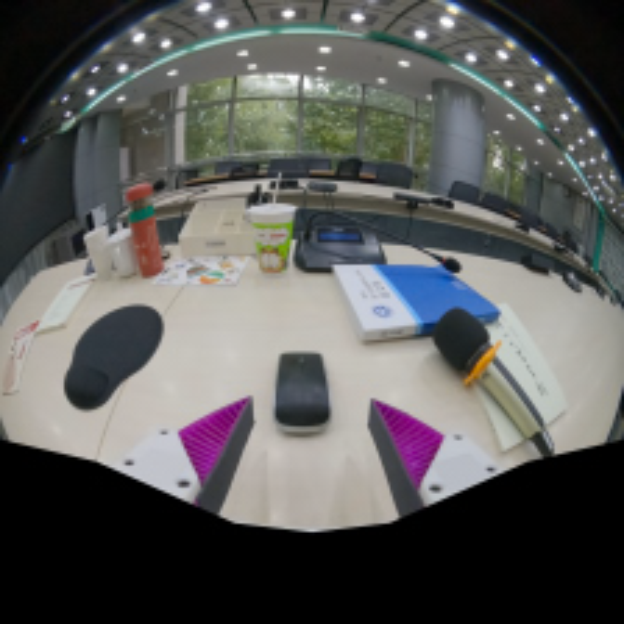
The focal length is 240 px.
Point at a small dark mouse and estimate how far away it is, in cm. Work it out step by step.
Location: (302, 399)
Edge pixels: (277, 394), (327, 394)
Apparent span = 327 - 277 = 50 px
Actual span ~ 5.1 cm
Depth = focal length * actual span / apparent span = 240 * 5.1 / 50 = 24.5 cm
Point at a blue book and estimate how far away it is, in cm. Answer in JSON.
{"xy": [385, 302], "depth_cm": 38.1}
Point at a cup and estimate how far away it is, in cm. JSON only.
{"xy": [271, 221], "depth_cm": 41.1}
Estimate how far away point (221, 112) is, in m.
3.476
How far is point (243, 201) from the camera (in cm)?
60.7
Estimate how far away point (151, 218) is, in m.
0.429
